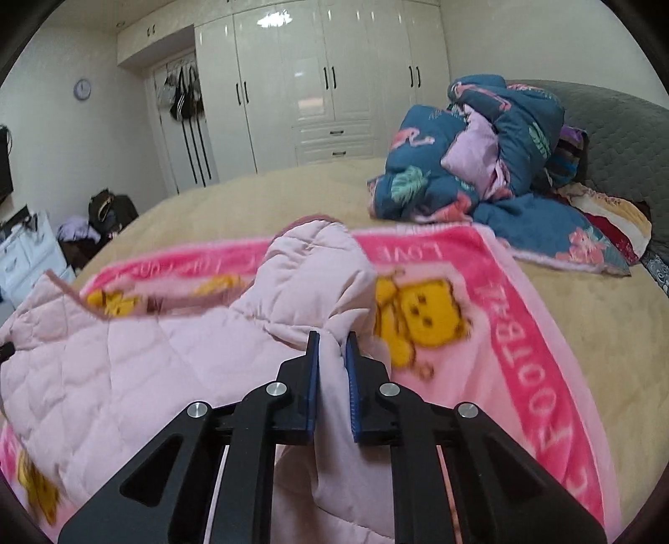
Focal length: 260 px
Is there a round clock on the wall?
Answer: Yes, on the left wall.
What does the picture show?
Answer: A black two-fingered gripper is at a pale pink quilted garment on a bed, with a pink bear-print blanket, a heap of bedding and white cupboards behind.
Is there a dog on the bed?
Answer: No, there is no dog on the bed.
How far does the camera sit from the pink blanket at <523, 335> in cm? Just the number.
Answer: 26.8
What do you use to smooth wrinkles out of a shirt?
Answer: An iron
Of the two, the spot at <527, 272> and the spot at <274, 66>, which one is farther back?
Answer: spot at <274, 66>
